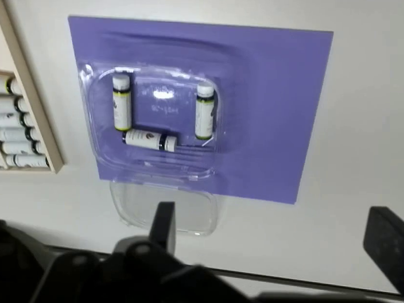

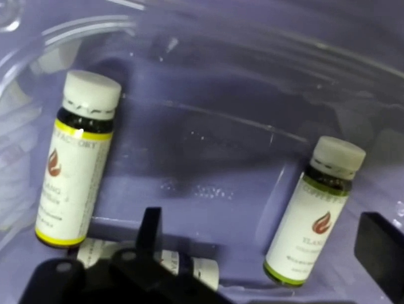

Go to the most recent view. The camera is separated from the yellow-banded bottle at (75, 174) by 15.8 cm.
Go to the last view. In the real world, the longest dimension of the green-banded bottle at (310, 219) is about 7.9 cm.
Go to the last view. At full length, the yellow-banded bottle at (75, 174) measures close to 8.2 cm.
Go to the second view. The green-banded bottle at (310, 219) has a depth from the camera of 17.6 cm.
